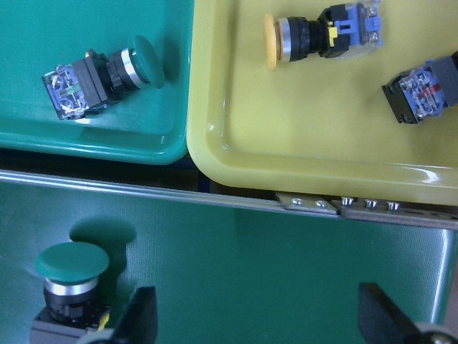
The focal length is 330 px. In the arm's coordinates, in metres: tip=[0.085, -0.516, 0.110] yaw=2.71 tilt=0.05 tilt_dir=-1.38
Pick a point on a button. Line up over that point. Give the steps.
Button: pixel (72, 287)
Where the gripper would land: (252, 261)
Error right in the picture ≈ -0.105 m
Error up in the picture ≈ -0.009 m
Picture right, in the arm's axes = (cos(yaw), sin(yaw)) = (cos(2.71), sin(2.71)) = (-0.908, 0.418)
Picture up, in the arm's axes = (-sin(yaw), cos(yaw)) = (-0.418, -0.908)
Move = error right · picture right + error up · picture up = -0.105 · (-0.908, 0.418) + (-0.009) · (-0.418, -0.908) = (0.099, -0.036) m
Target = tip + move = (0.085, -0.516) + (0.099, -0.036) = (0.184, -0.552) m
Distance to move = √(0.099² + (-0.036)²) = 0.105 m
Already lined up (within 0.02 m)? 0.105 ≥ 0.02, so no
